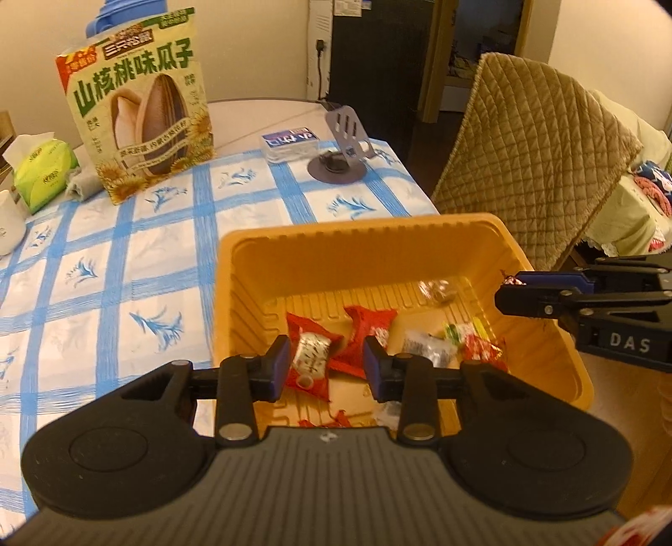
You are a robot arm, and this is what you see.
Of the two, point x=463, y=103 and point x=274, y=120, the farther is point x=463, y=103.
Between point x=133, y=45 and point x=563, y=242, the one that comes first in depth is point x=133, y=45.
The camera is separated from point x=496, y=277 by 283 mm.
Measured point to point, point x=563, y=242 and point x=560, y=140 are 218 mm apart.
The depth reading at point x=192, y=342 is 260 mm.
